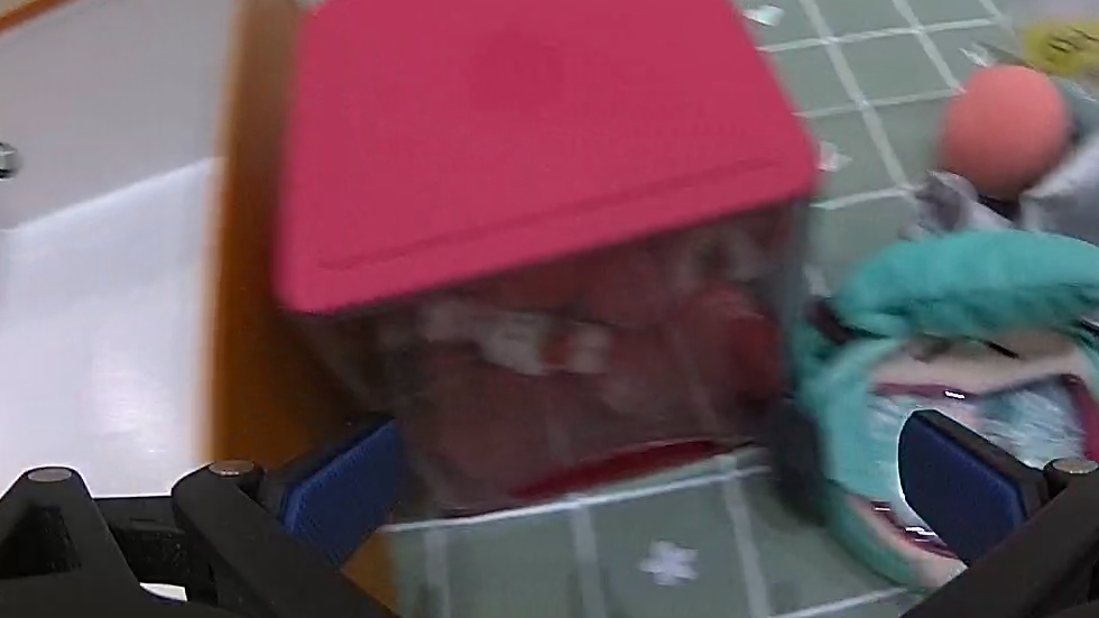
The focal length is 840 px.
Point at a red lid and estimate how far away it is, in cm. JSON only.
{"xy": [513, 109], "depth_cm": 18.9}
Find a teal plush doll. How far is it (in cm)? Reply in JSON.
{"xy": [968, 326], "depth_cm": 21.5}
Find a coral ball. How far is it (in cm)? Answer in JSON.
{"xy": [1005, 135], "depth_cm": 27.9}
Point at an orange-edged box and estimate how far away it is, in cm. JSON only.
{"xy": [15, 270], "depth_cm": 32.2}
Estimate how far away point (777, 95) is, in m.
0.19
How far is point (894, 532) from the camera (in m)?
0.21
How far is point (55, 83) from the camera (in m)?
0.29
